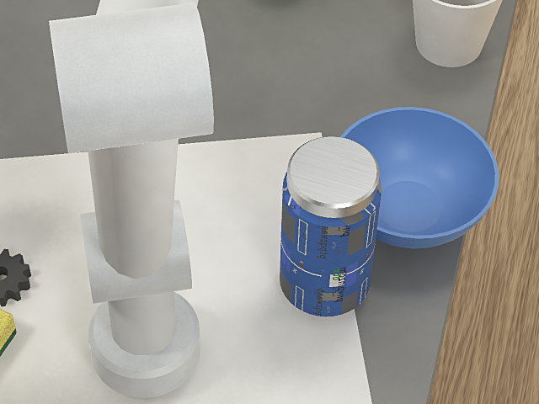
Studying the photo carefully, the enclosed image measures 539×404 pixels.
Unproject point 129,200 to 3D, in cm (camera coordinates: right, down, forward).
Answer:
(-7.5, -0.1, 76.7)

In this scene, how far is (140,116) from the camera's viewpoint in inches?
25.05

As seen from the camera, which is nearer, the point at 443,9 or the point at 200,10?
the point at 443,9

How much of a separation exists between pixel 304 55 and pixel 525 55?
1291 millimetres

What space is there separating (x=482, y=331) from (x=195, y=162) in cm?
104.4

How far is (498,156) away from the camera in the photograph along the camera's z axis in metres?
2.334

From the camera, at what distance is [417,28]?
123.8 centimetres

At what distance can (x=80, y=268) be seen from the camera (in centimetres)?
111.5

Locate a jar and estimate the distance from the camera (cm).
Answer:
(328, 225), 99.3 cm

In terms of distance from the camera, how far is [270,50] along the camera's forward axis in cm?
126.1

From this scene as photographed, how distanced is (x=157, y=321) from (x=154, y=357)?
4.0cm

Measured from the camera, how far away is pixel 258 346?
3.522ft

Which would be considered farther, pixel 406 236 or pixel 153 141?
pixel 406 236

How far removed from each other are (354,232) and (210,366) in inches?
6.11

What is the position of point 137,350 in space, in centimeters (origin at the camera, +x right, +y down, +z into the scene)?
(-9.4, 10.6, 102.2)

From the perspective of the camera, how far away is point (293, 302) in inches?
42.78

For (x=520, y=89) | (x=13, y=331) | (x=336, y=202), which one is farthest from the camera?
(x=520, y=89)

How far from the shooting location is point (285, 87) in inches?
48.61
